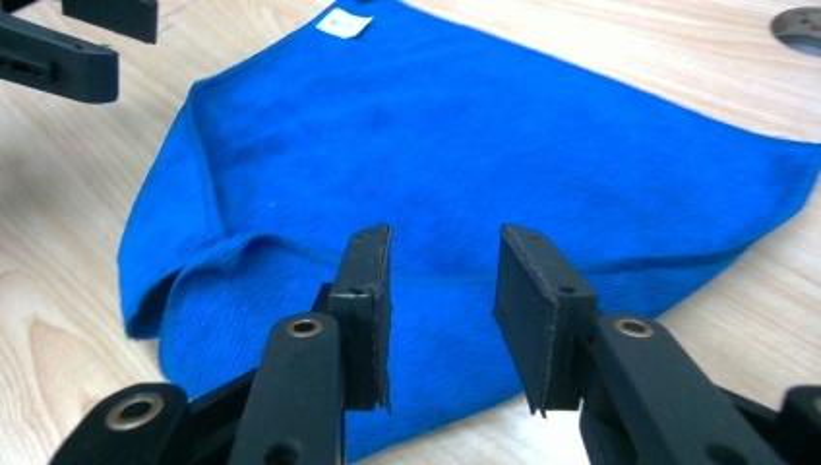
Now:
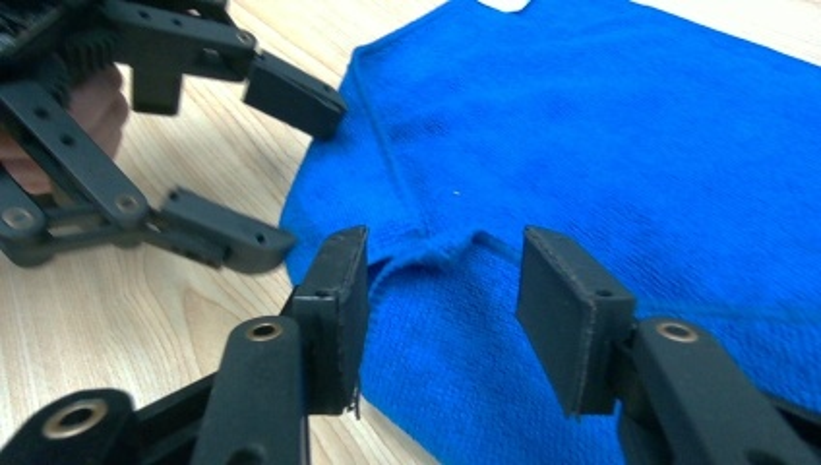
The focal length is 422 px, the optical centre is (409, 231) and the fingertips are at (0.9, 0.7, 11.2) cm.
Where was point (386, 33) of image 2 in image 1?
[231, 66]
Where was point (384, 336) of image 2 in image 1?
[184, 334]
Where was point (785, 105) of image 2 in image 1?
[562, 104]
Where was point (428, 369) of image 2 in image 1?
[222, 356]
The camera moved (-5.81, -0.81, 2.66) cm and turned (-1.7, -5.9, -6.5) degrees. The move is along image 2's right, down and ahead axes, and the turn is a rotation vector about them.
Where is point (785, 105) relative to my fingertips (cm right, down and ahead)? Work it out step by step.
Match in image 1: (562, 104)
Lens distortion: small
Without the rotation = (562, 104) rotated by (1.7, 5.9, 6.5) degrees = (630, 106)
Shift in x = 630 − 785 = -155 px
Pixels from centre = 630 − 409 = 221 px
Depth = (focal length × move right − pixels from centre × move ahead) / shift = (422 × (-5.81) − 221 × 2.66) / (-155) = (-2451.82 − 587.86) / (-155) = -3039.68 / (-155) = 19.6 cm
Right of the camera = (x − centre x) × depth / focal length = (785 − 409) × 19.6 / 422 = 17.5 cm
Down from the camera = (y − centre y) × depth / focal length = (105 − 231) × 19.6 / 422 = -5.9 cm
Offset = (right, down, depth) − fingertips = (17.5, -5.9, 19.6) − (0.9, 0.7, 11.2) = (16.6, -6.6, 8.4) cm
Between the fingers? no
